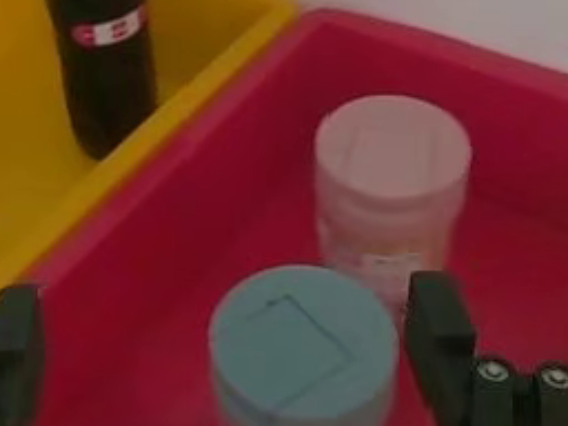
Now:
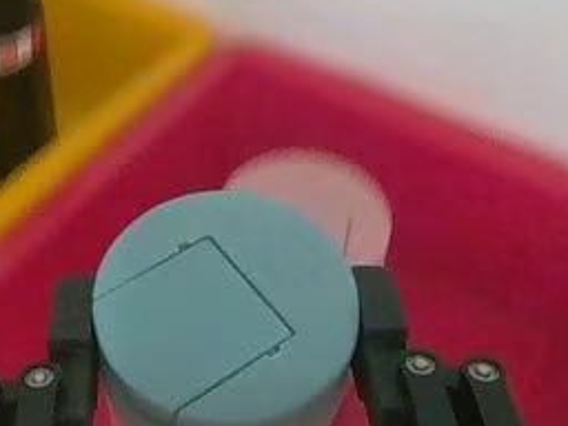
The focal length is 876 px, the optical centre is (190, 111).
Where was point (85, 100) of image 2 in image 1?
[182, 74]
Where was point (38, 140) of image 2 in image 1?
[142, 106]
